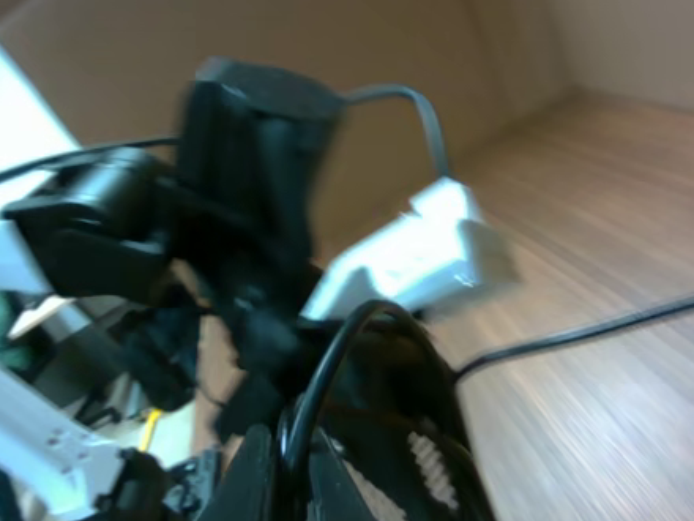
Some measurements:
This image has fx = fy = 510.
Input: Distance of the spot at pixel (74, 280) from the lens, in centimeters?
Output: 25.3 centimeters
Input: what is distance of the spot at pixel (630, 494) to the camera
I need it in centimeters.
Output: 39.6 centimeters
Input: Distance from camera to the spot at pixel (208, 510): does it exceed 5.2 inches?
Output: no
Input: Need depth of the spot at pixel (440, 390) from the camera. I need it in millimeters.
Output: 213 millimeters
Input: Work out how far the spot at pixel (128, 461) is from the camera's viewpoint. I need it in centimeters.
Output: 45.2 centimeters
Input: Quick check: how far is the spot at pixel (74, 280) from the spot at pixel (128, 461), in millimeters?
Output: 272 millimeters
